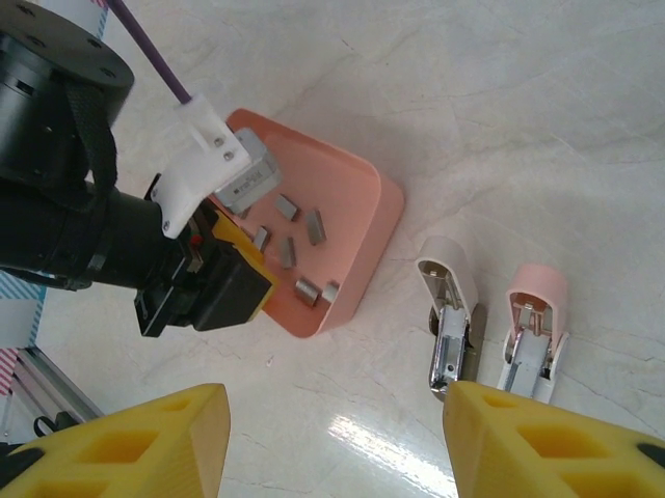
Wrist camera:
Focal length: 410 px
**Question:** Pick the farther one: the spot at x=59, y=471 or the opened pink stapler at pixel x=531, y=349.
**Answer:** opened pink stapler at pixel x=531, y=349

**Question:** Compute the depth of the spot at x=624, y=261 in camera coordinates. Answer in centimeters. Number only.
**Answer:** 21.4

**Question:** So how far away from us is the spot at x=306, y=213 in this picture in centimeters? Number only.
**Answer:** 34.8

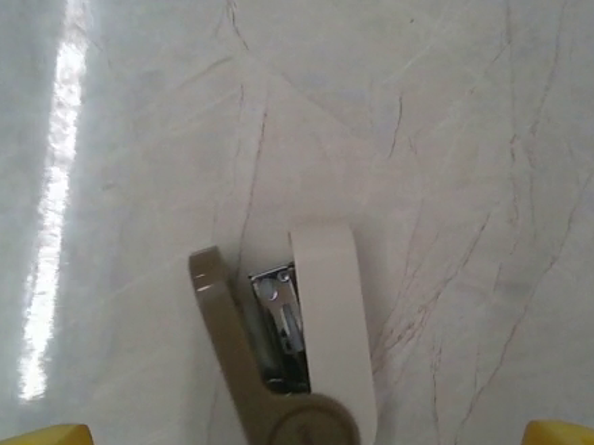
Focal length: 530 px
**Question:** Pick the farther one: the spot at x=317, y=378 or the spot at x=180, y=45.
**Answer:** spot at x=180, y=45

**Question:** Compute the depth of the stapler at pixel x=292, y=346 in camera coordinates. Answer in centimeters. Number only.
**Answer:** 13.3

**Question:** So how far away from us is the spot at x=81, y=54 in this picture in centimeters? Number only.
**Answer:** 15.0

